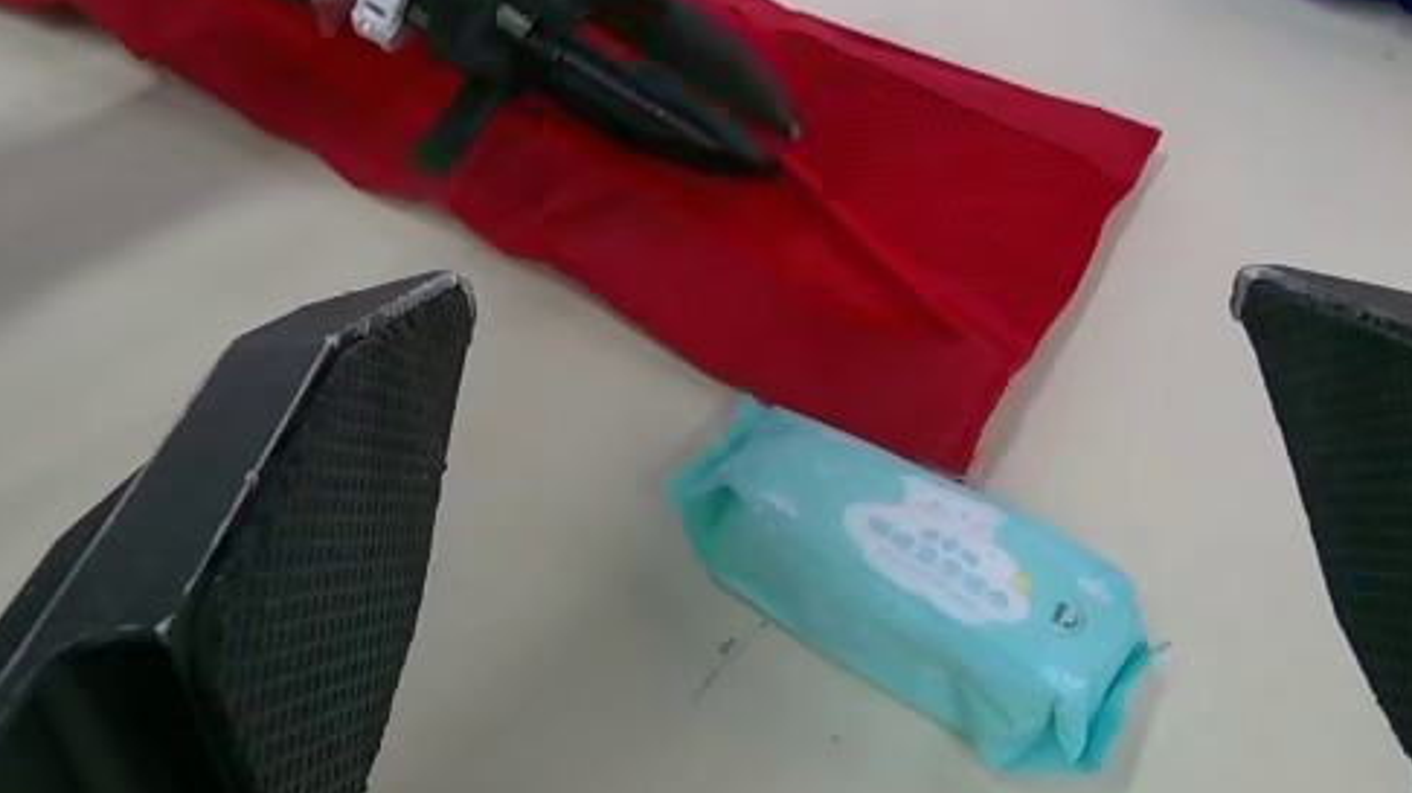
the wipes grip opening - 4.5 cm
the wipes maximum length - 9.8 cm
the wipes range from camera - 22.4 cm
